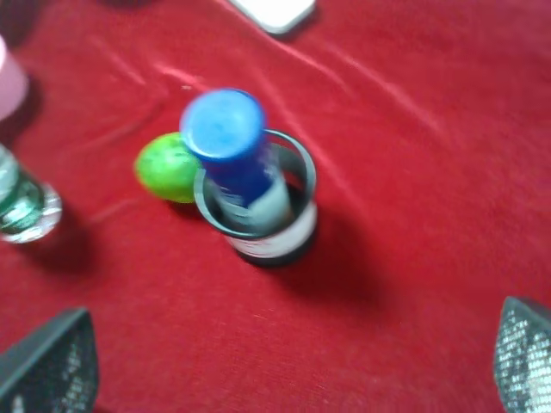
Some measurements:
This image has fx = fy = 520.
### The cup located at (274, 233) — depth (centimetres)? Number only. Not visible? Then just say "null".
37.0

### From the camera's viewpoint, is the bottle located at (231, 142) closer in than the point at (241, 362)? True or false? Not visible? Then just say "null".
true

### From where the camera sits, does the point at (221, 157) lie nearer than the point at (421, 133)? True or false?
true

